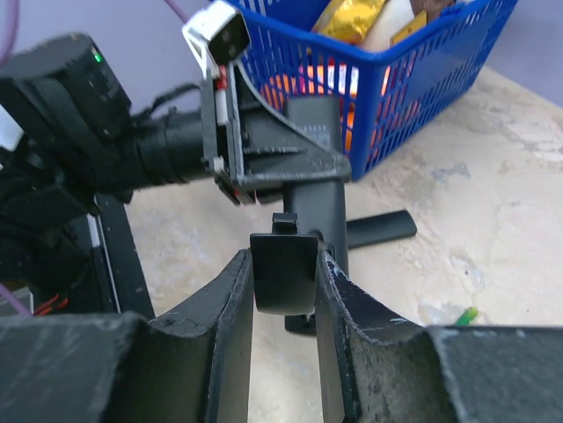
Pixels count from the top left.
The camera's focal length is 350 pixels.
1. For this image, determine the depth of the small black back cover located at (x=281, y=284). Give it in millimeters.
159 mm
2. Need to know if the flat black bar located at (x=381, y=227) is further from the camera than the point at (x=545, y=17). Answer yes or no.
no
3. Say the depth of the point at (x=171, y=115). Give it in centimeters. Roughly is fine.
27 cm
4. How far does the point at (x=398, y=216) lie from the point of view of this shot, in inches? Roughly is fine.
17 in
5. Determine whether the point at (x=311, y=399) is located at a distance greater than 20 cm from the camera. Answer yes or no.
yes
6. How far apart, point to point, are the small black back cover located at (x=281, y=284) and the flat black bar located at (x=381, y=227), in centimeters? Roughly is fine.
29 cm
